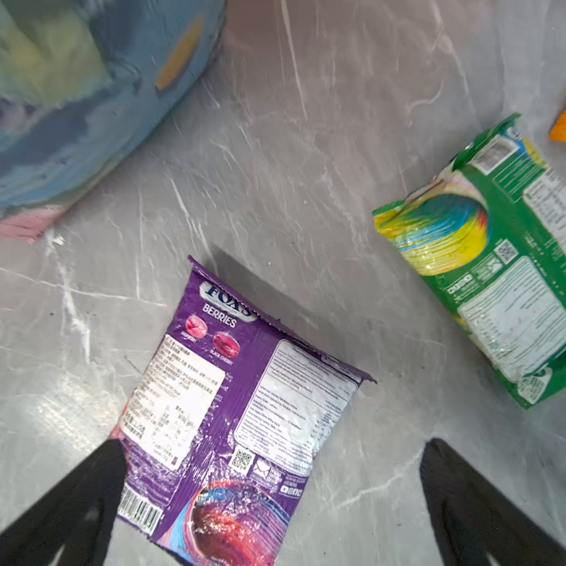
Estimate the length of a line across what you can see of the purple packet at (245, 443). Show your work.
Actual size ≈ 11.7 cm
Edges: (139, 384), (308, 478)
Size in pixels = √((308 − 139)² + (478 − 384)²) = 193 px
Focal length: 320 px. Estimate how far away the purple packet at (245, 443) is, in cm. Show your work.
Distance = focal length × actual size ÷ size in pixels = 320 × 11.7 ÷ 193 = 19.4 cm
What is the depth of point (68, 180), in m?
0.163
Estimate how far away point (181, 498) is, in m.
0.183
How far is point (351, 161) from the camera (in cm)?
24.8
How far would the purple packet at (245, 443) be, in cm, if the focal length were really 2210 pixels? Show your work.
Distance = focal length × actual size ÷ size in pixels = 2210 × 11.7 ÷ 193 = 134.0 cm
